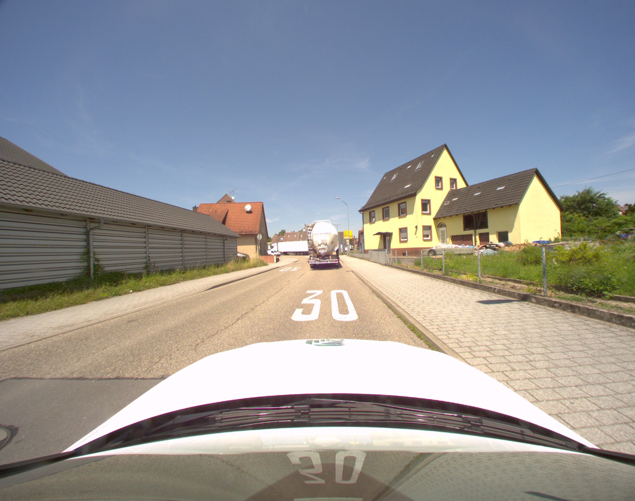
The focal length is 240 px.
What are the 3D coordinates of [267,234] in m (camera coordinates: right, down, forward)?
(-9.18, -2.44, 40.34)

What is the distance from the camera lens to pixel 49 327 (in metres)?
4.90

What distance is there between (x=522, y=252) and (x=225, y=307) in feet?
36.9

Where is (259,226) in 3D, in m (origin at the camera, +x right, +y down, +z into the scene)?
(-8.70, -3.03, 32.96)

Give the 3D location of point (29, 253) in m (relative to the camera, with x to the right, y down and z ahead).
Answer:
(-8.95, 0.14, 7.26)

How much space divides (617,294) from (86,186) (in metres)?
18.8

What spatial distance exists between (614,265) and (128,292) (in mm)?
15636

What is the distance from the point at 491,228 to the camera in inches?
822

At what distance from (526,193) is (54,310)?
1087 inches

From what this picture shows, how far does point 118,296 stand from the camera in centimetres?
832

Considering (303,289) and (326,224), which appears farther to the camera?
(326,224)

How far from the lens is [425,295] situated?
6710 mm

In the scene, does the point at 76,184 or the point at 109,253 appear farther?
the point at 76,184

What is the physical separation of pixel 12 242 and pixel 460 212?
91.5 ft

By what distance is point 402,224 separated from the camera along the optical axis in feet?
88.5

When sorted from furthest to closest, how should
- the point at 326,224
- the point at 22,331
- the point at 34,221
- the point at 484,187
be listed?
the point at 484,187
the point at 326,224
the point at 34,221
the point at 22,331

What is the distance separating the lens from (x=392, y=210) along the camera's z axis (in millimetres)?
28583

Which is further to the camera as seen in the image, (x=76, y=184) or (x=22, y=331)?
(x=76, y=184)

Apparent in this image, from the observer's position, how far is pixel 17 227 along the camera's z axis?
6984mm

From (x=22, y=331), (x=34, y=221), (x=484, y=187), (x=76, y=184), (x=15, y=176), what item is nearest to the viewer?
(x=22, y=331)

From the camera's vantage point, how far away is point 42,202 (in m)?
7.61

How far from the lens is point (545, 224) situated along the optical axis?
20034 millimetres

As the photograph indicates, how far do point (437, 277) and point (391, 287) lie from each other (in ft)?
8.39
